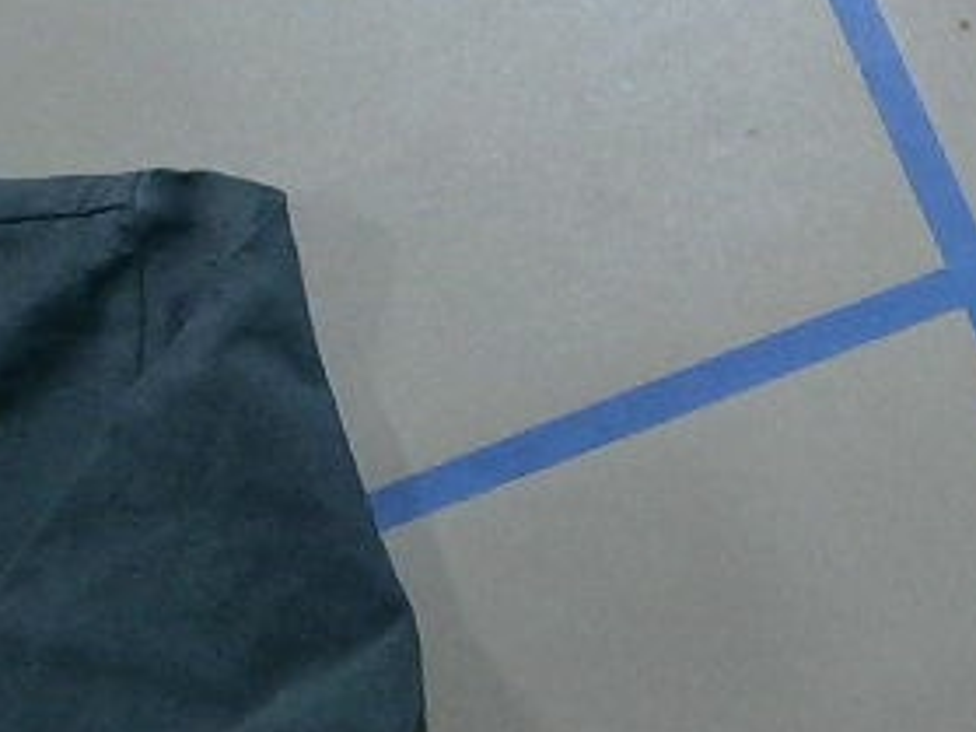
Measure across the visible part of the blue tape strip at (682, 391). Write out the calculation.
Physical size ≈ 13.5 cm
Endpoints: (376, 511), (953, 287)
Size in the image = sqrt((953 - 376)^2 + (511 - 287)^2) = 619 px
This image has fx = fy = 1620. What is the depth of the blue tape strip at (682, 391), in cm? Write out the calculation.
Depth = focal length * physical size / size in the image = 1620 * 13.5 / 619 = 35.3 cm
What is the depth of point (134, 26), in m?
0.39
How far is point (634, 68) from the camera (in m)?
0.37
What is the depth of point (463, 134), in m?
0.37
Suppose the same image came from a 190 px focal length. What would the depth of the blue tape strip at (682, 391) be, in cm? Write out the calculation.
Depth = focal length * physical size / size in the image = 190 * 13.5 / 619 = 4.1 cm
